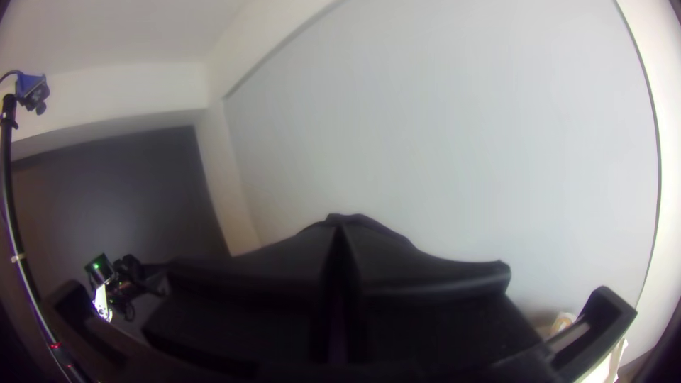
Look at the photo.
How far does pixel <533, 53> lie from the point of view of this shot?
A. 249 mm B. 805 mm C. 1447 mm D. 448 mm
D
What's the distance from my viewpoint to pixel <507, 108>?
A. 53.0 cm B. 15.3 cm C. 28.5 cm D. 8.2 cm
A
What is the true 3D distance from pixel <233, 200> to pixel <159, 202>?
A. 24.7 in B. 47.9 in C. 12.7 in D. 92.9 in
A
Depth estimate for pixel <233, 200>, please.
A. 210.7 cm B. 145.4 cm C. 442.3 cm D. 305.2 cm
B
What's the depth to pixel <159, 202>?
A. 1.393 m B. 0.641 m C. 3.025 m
A
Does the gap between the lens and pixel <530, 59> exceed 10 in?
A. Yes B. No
A
